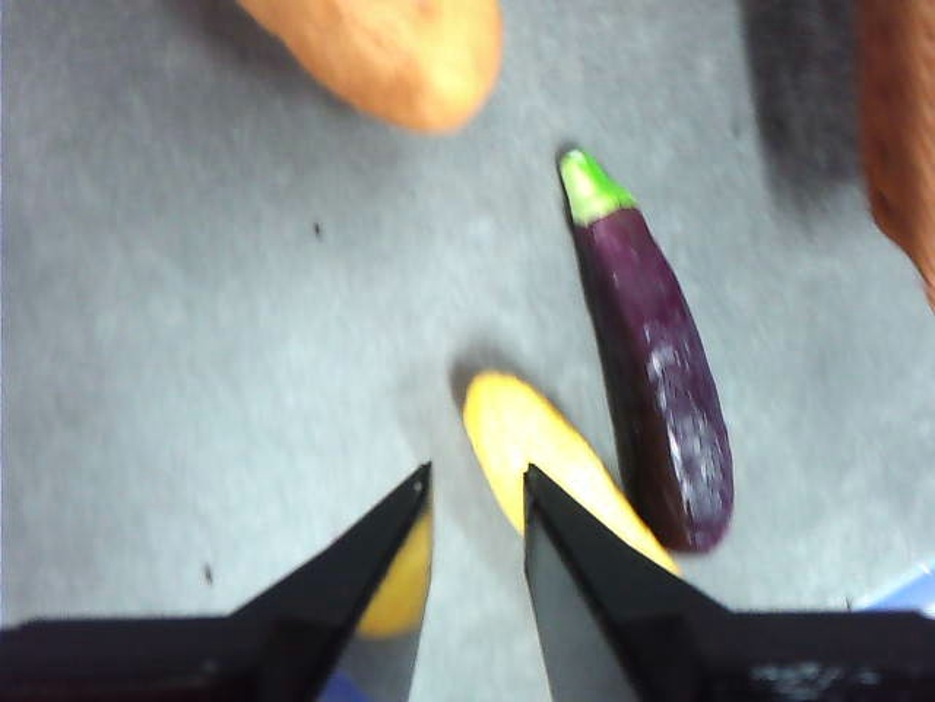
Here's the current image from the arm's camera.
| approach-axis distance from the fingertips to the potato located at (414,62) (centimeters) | 9.2 |
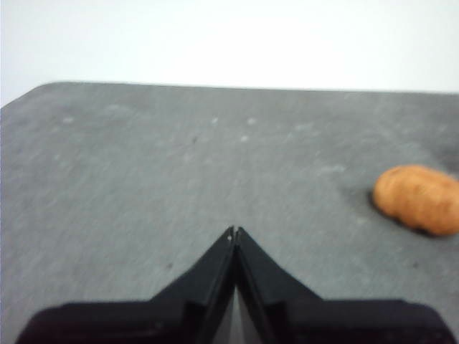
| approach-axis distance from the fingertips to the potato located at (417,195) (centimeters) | 17.0 |
